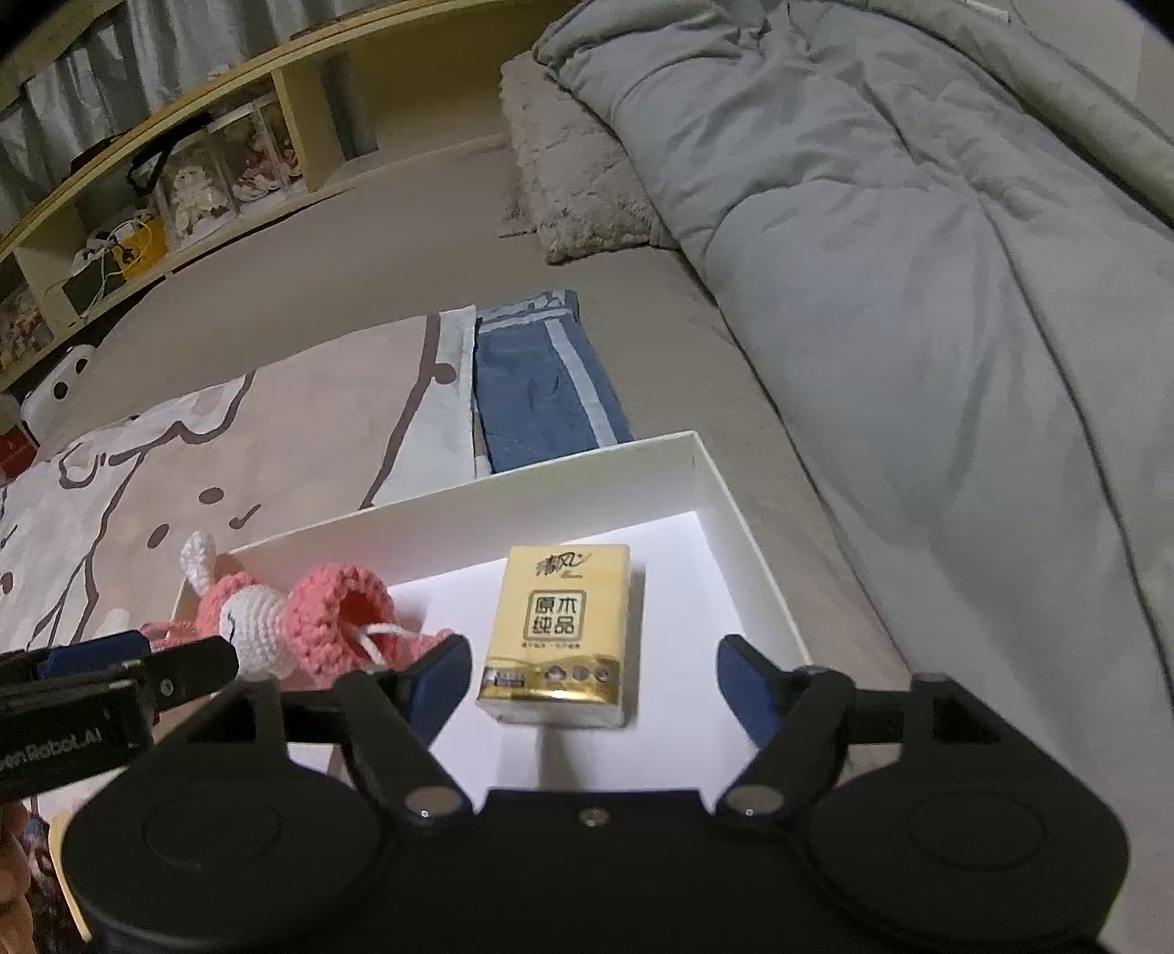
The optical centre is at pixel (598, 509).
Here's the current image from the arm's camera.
<question>Can you work out the 3D position of the yellow tissue pack relative to the camera? Please use x right, y forward, z up and give the numbers in centimeters.</question>
<answer>(-1.5, 20.0, -4.5)</answer>
